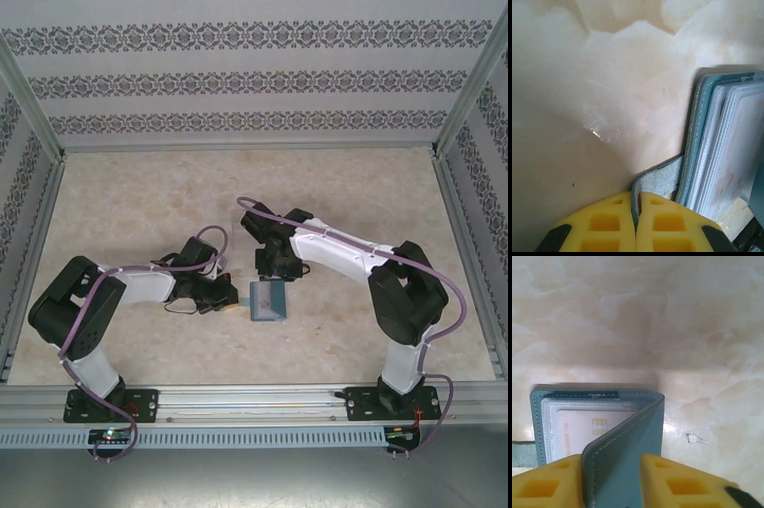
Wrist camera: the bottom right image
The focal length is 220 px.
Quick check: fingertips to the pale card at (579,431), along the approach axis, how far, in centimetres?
Around 4.5 centimetres

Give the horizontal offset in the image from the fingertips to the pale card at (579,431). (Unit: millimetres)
21 millimetres to the left

